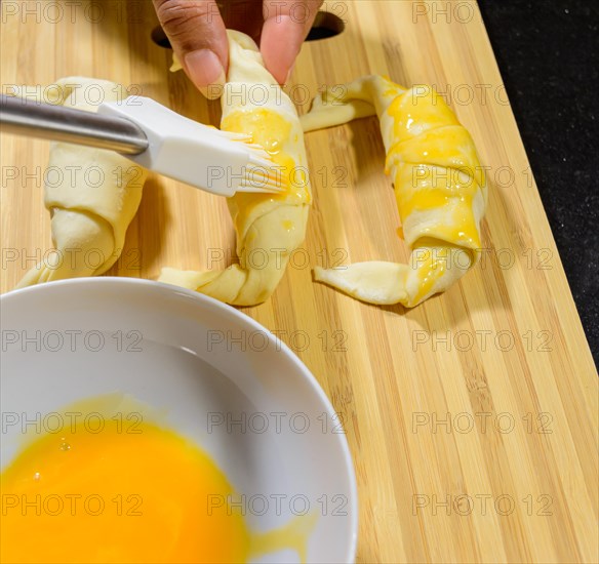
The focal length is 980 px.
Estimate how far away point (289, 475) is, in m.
0.34
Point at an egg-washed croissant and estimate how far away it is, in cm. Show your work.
Pixel: (258, 211)
Opposite edges: (248, 304), (254, 43)
Size in the image = sqrt((254 - 248)^2 + (304 - 43)^2) = 261 px
Actual size: about 10.3 cm
Distance from the camera = focal length * actual size / size in the image = 980 * 10.3 / 261 = 38.7 cm
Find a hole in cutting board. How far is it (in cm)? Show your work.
Pixel: (315, 34)
Opposite edges: (153, 38), (344, 26)
Size in the image = sqrt((344 - 153)^2 + (38 - 26)^2) = 191 px
Actual size: about 8.9 cm
Distance from the camera = focal length * actual size / size in the image = 980 * 8.9 / 191 = 45.7 cm
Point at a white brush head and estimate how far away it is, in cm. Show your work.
Pixel: (196, 150)
Opposite edges: (100, 107), (282, 189)
Size in the image = sqrt((282 - 100)^2 + (189 - 107)^2) = 200 px
Actual size: about 6.9 cm
Distance from the camera = focal length * actual size / size in the image = 980 * 6.9 / 200 = 33.8 cm
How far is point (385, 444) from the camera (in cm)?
37.2
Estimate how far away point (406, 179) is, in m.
0.40
